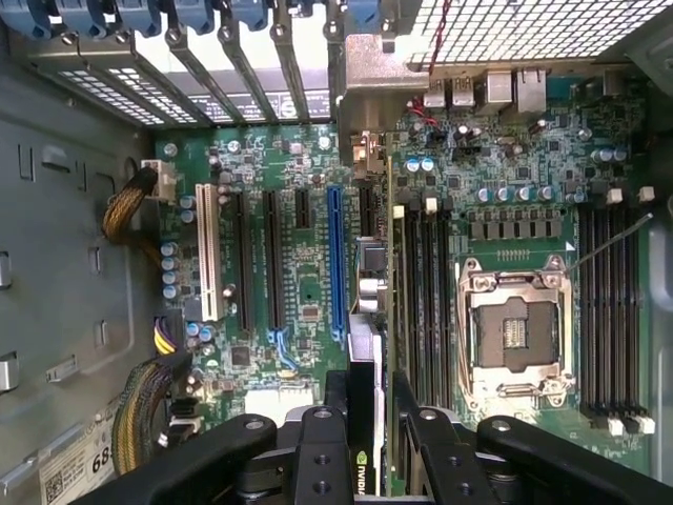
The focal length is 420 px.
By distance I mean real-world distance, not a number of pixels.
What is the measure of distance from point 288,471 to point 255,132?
0.22m

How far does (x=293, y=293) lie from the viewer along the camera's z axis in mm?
271

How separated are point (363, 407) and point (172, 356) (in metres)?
0.12

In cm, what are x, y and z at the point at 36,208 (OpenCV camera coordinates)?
(-12.6, -2.0, 17.2)

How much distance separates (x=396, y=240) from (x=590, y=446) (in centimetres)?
19.2

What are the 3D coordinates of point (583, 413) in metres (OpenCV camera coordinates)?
(0.165, 0.105, 0.275)

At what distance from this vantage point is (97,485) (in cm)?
20.8

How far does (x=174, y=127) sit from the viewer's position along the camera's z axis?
0.865ft

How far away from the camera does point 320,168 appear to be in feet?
0.88

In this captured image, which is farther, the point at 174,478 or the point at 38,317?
the point at 38,317

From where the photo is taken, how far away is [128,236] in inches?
9.16

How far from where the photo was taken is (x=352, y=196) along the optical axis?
267 millimetres

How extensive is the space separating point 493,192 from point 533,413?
15.0 cm

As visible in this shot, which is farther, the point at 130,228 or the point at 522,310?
the point at 522,310

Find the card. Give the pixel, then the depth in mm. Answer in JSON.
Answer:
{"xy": [370, 348], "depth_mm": 142}

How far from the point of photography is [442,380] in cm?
27.3

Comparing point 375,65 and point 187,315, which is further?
point 187,315

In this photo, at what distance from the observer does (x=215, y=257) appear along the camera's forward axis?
0.26 metres
